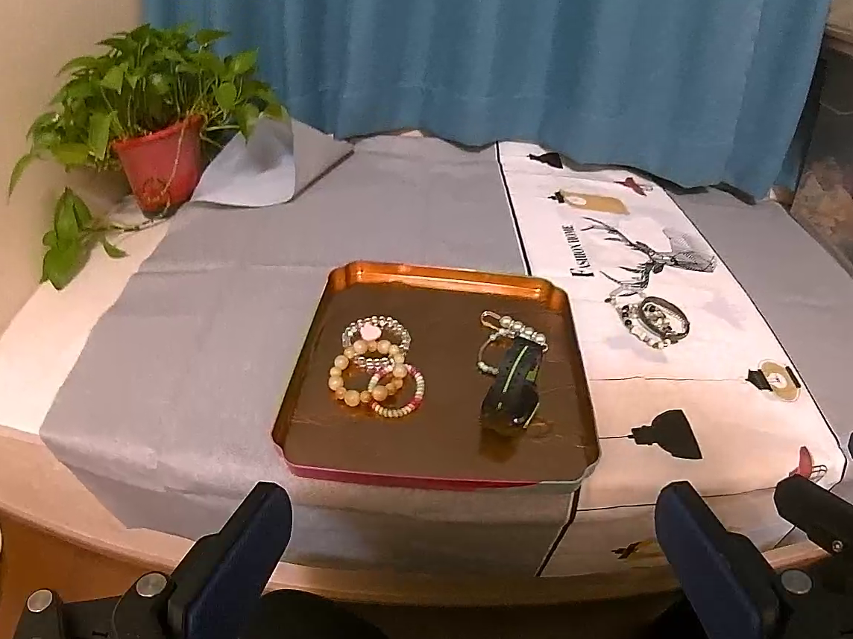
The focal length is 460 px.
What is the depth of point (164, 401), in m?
0.347
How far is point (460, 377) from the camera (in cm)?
40.4
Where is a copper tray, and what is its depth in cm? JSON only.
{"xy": [324, 439], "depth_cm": 34.4}
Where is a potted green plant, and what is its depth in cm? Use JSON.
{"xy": [146, 109], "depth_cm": 45.6}
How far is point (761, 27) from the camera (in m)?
0.555
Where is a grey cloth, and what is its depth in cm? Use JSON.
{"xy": [850, 357], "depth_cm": 48.6}
